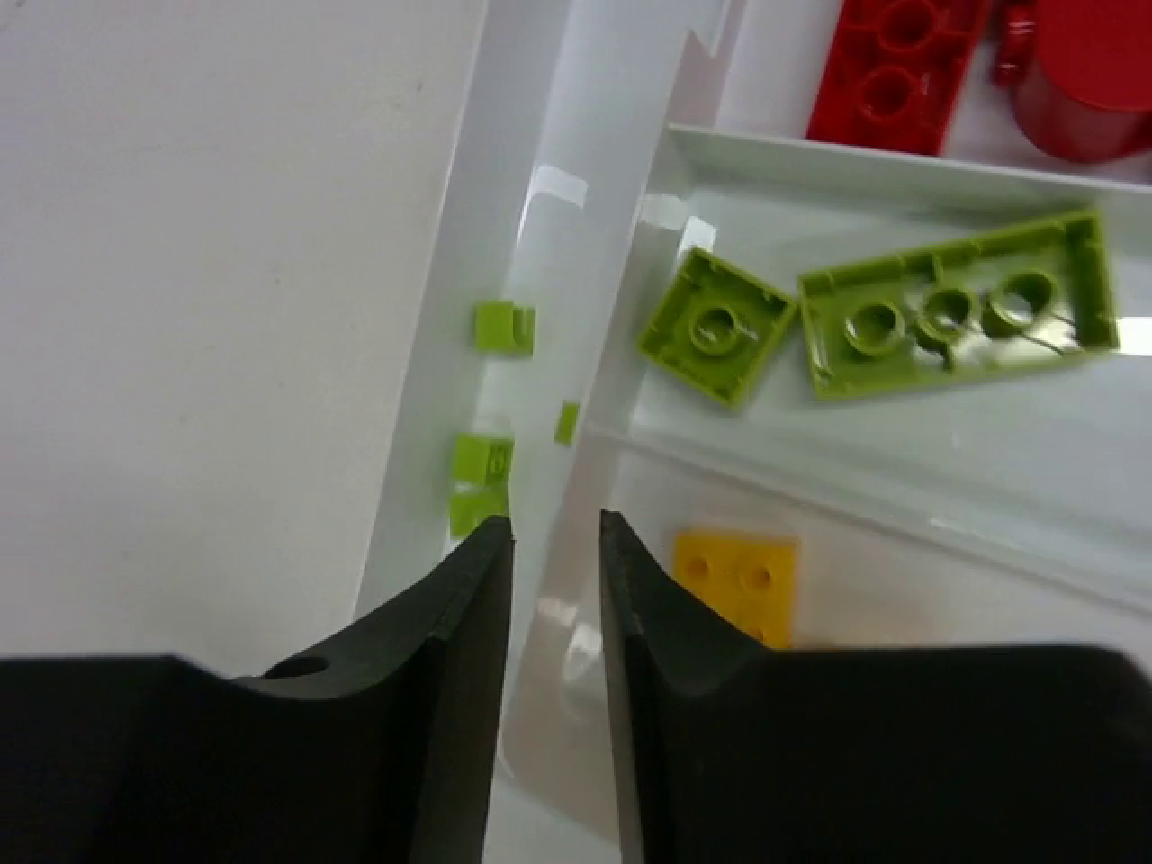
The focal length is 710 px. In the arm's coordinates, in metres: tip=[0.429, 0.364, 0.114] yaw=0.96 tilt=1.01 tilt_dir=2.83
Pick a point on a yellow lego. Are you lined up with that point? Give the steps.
Yellow lego: at (742, 575)
Where the gripper would land if it went straight down: (668, 515)
Offset right in the image ≈ 0.026 m
Offset up in the image ≈ -0.015 m
Image right, in the arm's axes = (cos(yaw), sin(yaw)) = (cos(0.96), sin(0.96)) = (0.574, 0.819)
Image up, in the arm's axes = (-sin(yaw), cos(yaw)) = (-0.819, 0.574)
Move = offset right × image right + offset up × image up = 0.026 × (0.574, 0.819) + (-0.015) × (-0.819, 0.574) = (0.027, 0.013) m
Target = tip + move = (0.429, 0.364) + (0.027, 0.013) = (0.456, 0.377) m
Distance to move = √(0.027² + 0.013²) = 0.030 m
Lined up (within 0.02 m)? 0.030 ≥ 0.02, so no
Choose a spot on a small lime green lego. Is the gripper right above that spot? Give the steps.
Small lime green lego: at (506, 324)
Where the gripper would land if it went straight down: (668, 515)
Offset right in the image ≈ -0.045 m
Offset up in the image ≈ 0.060 m
Image right, in the arm's axes = (cos(yaw), sin(yaw)) = (cos(0.96), sin(0.96)) = (0.574, 0.819)
Image up, in the arm's axes = (-sin(yaw), cos(yaw)) = (-0.819, 0.574)
Move = offset right × image right + offset up × image up = -0.045 × (0.574, 0.819) + 0.060 × (-0.819, 0.574) = (-0.075, -0.002) m
Target = tip + move = (0.429, 0.364) + (-0.075, -0.002) = (0.354, 0.362) m
Distance to move = √((-0.075)² + (-0.002)²) = 0.075 m
Lined up (within 0.02 m)? 0.075 ≥ 0.02, so no
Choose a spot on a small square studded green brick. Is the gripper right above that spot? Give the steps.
Small square studded green brick: at (481, 459)
Where the gripper would land if it went straight down: (668, 515)
Offset right in the image ≈ -0.057 m
Offset up in the image ≈ 0.017 m
Image right, in the arm's axes = (cos(yaw), sin(yaw)) = (cos(0.96), sin(0.96)) = (0.574, 0.819)
Image up, in the arm's axes = (-sin(yaw), cos(yaw)) = (-0.819, 0.574)
Move = offset right × image right + offset up × image up = -0.057 × (0.574, 0.819) + 0.017 × (-0.819, 0.574) = (-0.047, -0.037) m
Target = tip + move = (0.429, 0.364) + (-0.047, -0.037) = (0.382, 0.327) m
Distance to move = √((-0.047)² + (-0.037)²) = 0.060 m
Lined up (within 0.02 m)? 0.060 ≥ 0.02, so no
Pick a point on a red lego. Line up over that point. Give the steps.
Red lego: at (902, 53)
Where the gripper would land if it went straight down: (668, 515)
Offset right in the image ≈ 0.071 m
Offset up in the image ≈ 0.108 m
Image right, in the arm's axes = (cos(yaw), sin(yaw)) = (cos(0.96), sin(0.96)) = (0.574, 0.819)
Image up, in the arm's axes = (-sin(yaw), cos(yaw)) = (-0.819, 0.574)
Move = offset right × image right + offset up × image up = 0.071 × (0.574, 0.819) + 0.108 × (-0.819, 0.574) = (-0.048, 0.120) m
Target = tip + move = (0.429, 0.364) + (-0.048, 0.120) = (0.381, 0.484) m
Distance to move = √((-0.048)² + 0.120²) = 0.129 m
Lined up before the move (within 0.02 m)? 0.129 ≥ 0.02, so no
